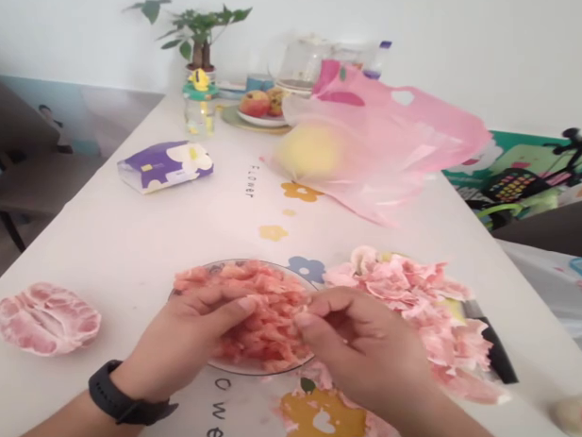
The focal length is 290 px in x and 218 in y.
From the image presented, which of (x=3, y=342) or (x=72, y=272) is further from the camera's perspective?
(x=72, y=272)

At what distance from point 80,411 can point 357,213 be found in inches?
22.07

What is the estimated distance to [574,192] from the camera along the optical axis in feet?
5.86

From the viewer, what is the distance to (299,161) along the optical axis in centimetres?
64.2

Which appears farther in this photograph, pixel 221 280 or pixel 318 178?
pixel 318 178

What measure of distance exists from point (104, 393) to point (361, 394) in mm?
185

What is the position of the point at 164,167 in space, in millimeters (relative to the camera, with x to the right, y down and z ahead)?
(-243, -130, 562)

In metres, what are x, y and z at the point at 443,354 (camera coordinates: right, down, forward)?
(0.165, 0.199, 0.333)

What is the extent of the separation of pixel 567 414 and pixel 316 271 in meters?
0.34

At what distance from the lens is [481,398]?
31.0 cm

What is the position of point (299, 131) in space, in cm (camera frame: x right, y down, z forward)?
(0.7, -21.6, 64.7)

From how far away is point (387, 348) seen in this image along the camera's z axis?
194 mm

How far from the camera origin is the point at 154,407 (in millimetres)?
176

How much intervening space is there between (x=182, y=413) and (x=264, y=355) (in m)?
0.12

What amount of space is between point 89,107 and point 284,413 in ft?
5.03

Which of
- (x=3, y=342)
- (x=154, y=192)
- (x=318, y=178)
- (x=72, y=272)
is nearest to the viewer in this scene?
(x=3, y=342)

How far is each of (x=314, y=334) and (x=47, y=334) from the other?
0.893 feet

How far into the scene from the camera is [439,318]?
1.270ft

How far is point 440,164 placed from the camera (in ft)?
1.84

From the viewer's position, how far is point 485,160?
159.8 centimetres

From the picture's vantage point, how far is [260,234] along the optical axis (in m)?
0.52

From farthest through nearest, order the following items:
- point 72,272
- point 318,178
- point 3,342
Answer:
point 318,178, point 72,272, point 3,342
